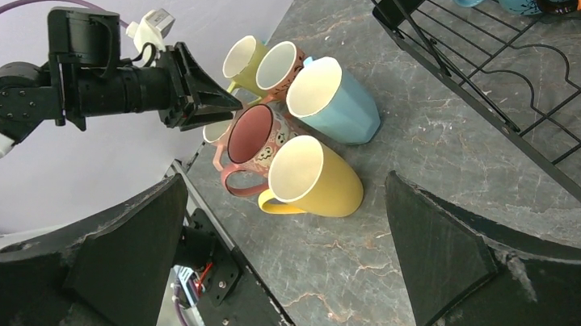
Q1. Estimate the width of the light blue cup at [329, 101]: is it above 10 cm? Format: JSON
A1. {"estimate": false}

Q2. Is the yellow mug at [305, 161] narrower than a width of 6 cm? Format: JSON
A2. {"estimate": false}

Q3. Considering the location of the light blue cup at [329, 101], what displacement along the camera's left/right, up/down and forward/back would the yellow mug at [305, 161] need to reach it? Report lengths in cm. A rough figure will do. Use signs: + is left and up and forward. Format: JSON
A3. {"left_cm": -2, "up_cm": 7, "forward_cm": -2}

